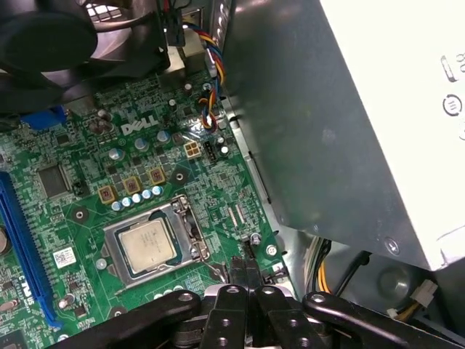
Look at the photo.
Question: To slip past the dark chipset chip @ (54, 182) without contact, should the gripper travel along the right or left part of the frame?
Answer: right

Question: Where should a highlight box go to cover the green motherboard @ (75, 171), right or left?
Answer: left

